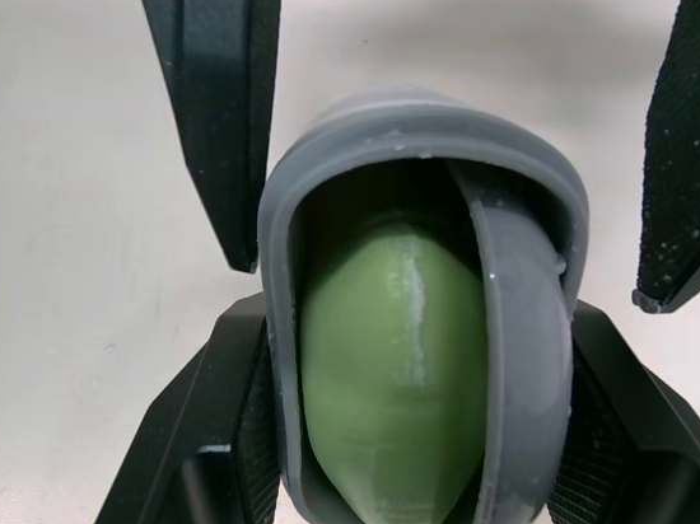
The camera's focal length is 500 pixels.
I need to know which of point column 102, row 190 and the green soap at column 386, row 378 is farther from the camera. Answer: point column 102, row 190
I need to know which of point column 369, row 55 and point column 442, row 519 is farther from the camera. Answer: point column 369, row 55
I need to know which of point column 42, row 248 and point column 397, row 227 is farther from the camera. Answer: point column 42, row 248
